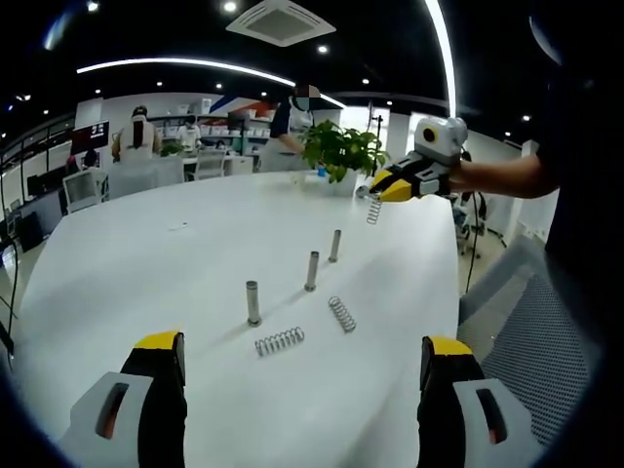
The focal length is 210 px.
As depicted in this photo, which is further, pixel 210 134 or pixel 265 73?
pixel 210 134

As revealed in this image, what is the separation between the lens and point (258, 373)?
16.0 centimetres

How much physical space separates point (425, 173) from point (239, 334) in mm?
324

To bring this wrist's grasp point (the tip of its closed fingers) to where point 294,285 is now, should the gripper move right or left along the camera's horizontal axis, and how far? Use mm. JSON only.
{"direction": "left", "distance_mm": 25}

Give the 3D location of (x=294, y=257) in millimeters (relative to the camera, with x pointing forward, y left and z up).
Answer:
(364, 27, -30)

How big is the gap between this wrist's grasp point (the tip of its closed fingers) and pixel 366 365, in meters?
0.108

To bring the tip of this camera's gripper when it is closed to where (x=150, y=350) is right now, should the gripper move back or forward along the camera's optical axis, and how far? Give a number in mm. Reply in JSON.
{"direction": "back", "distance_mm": 50}

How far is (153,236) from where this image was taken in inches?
14.51

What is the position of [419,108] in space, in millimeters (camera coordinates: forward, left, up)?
(3900, -2785, 3360)

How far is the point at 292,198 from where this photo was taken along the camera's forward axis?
2.467 feet

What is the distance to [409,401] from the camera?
134 mm

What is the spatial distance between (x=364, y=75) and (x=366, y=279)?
4.891 metres

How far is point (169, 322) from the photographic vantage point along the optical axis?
0.621ft

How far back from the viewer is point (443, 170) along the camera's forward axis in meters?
0.252

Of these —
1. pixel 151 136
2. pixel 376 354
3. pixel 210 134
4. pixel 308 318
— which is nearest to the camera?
pixel 376 354

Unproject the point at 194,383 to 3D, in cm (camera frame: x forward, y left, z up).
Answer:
(13.3, 10.6, -13.0)

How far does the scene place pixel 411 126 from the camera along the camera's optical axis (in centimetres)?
418.6

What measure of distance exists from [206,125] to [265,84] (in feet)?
6.357

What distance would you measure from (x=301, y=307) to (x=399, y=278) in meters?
0.185

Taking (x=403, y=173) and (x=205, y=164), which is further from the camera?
(x=205, y=164)

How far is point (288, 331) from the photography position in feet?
0.681

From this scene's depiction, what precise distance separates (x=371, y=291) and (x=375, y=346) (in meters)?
0.106

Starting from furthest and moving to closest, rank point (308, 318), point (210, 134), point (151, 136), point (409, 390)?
point (210, 134), point (151, 136), point (308, 318), point (409, 390)

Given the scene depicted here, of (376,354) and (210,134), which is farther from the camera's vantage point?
(210,134)

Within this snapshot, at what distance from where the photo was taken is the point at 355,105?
4798 mm

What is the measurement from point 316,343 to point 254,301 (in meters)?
0.080

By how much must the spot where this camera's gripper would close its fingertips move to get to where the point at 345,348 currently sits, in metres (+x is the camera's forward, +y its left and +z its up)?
(0.084, -0.035, -0.058)
